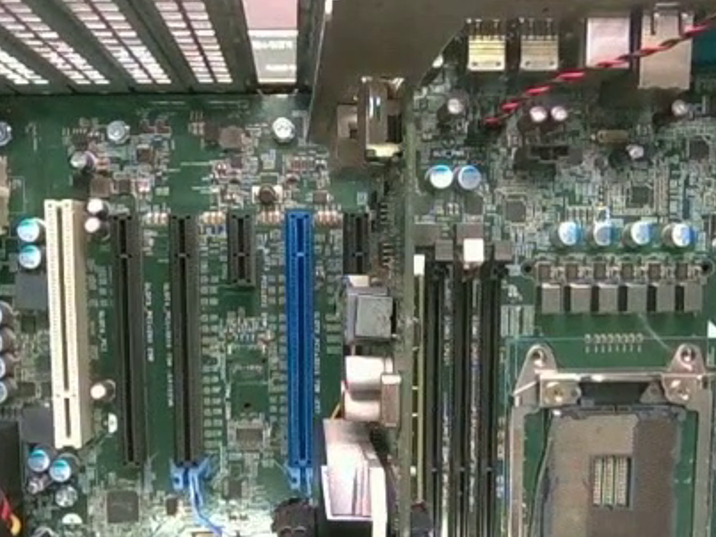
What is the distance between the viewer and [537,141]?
25.8 centimetres

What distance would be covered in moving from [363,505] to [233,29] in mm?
126

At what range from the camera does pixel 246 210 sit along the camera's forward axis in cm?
25.0

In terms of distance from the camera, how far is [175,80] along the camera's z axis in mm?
233

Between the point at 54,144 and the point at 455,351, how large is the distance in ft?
0.529

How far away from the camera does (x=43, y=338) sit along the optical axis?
0.799 ft

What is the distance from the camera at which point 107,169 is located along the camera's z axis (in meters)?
0.245

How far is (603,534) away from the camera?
26.2cm

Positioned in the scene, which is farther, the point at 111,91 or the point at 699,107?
the point at 699,107

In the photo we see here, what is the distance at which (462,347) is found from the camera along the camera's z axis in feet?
0.839

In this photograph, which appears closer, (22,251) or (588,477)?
(22,251)

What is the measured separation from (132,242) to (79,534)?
11.0 centimetres

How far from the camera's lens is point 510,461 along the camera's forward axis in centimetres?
25.9

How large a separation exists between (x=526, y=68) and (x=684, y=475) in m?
0.161

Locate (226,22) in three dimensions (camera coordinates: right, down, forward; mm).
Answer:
(-33, -61, 177)

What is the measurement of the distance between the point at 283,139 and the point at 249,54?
0.046 meters

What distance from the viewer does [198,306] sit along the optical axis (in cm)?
24.8

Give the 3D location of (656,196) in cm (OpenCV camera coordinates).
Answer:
(10.8, -2.6, 26.3)

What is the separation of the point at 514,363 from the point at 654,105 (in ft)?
0.340

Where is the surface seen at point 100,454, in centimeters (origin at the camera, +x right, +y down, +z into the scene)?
(-9.4, 6.8, 24.6)
